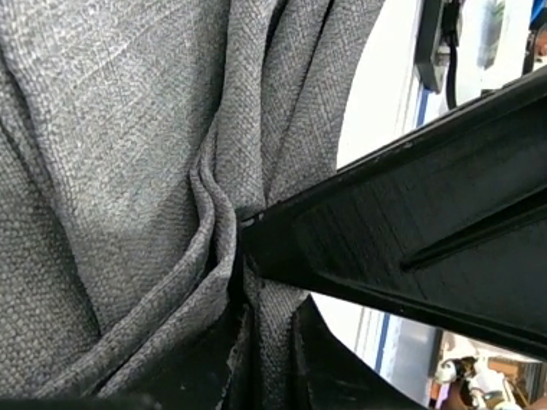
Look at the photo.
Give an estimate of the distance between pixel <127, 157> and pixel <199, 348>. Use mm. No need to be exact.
38 millimetres
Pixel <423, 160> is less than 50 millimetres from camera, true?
no
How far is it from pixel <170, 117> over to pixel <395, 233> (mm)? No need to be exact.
52 millimetres
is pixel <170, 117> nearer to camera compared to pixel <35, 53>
no
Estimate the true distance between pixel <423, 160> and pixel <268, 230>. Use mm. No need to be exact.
35 millimetres
